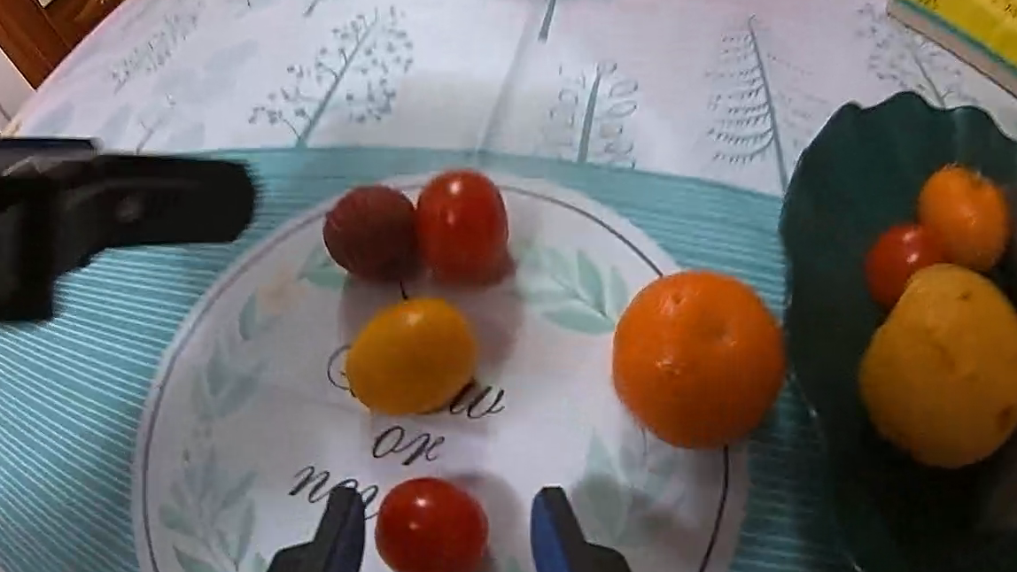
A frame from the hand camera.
Look at the yellow tomato @ [413, 354]: is the orange @ [696, 359] to its left or its right in the photo? Answer: Right.
Is the gripper opening of 5.4 cm too narrow to fit around the yellow tomato @ [413, 354]? Reply YES or NO. Answer: NO.
I need the small red tomato @ [432, 531] at the white leaf-print plate @ [233, 476]. Do I move it left or right in the picture? Answer: Left.
In the image, is the white leaf-print plate @ [233, 476] up or down from the dark red fruit @ [370, 232]? Answer: Down.
Across the image, toward the dark red fruit @ [370, 232], which way does the orange @ [696, 359] need to go? Left or right? Answer: Left.
For reaching the yellow tomato @ [413, 354], does the white leaf-print plate @ [233, 476] go up or down in the picture? Answer: Up.
Determine whether the orange @ [696, 359] is down or up from the dark red fruit @ [370, 232] in the image. Answer: Down.
On the screen, to get to the small red tomato @ [432, 531], which vertical direction does the yellow tomato @ [413, 354] need to take? Answer: Down.
